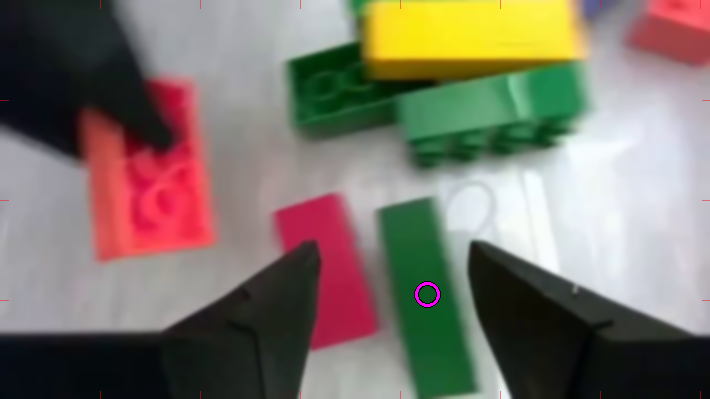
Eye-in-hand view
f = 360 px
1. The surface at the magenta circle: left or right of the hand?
Right.
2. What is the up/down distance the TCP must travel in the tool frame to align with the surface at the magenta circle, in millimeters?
28 mm down in the wrist view.
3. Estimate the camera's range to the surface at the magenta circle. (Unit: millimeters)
Roughly 139 mm.
